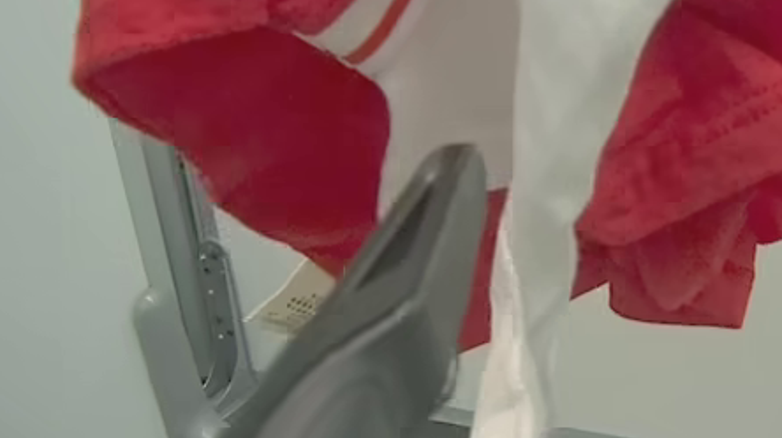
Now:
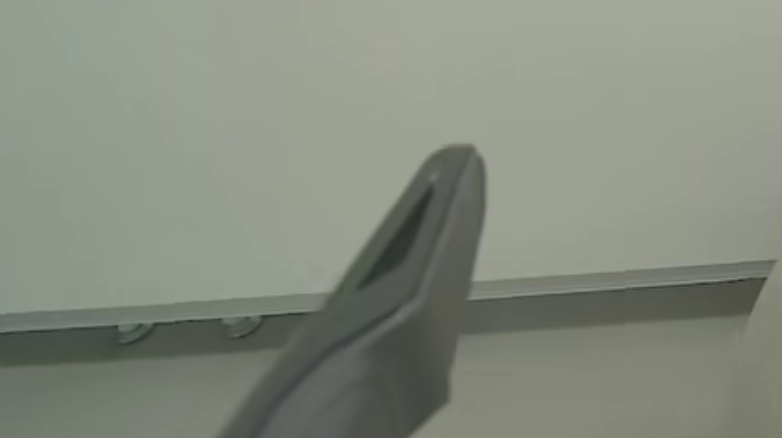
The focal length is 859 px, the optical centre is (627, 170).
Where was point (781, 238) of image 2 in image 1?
out of view
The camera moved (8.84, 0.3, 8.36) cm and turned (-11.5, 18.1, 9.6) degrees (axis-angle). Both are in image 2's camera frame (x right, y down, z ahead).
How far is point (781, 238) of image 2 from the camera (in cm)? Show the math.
Match in image 1: out of view, so can't triangulate
Estimated depth ≈ 75.4 cm
